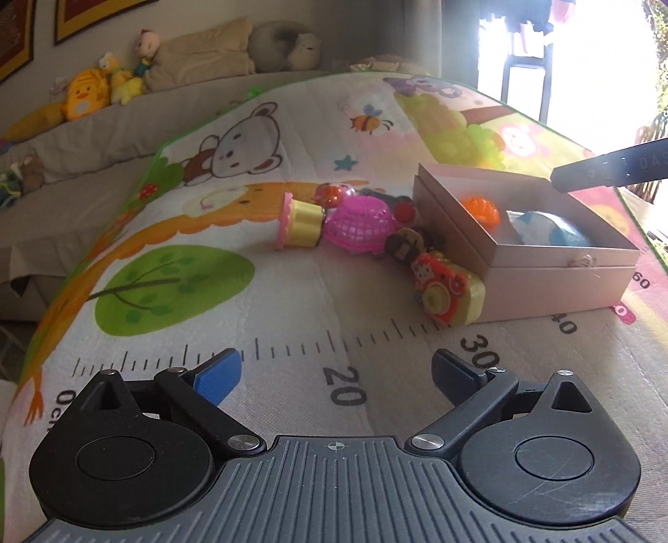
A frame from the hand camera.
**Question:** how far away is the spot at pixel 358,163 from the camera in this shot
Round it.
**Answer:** Approx. 54 centimetres.

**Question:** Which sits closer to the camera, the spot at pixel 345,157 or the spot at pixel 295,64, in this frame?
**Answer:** The spot at pixel 345,157.

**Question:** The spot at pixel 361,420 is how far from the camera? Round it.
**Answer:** Approx. 16 centimetres.

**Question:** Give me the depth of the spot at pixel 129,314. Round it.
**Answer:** Approx. 22 centimetres.

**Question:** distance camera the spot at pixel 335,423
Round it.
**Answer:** Approx. 16 centimetres.

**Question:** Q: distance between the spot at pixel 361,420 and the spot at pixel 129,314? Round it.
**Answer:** Approx. 21 centimetres.

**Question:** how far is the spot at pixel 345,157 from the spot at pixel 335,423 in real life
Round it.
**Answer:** Approx. 50 centimetres.

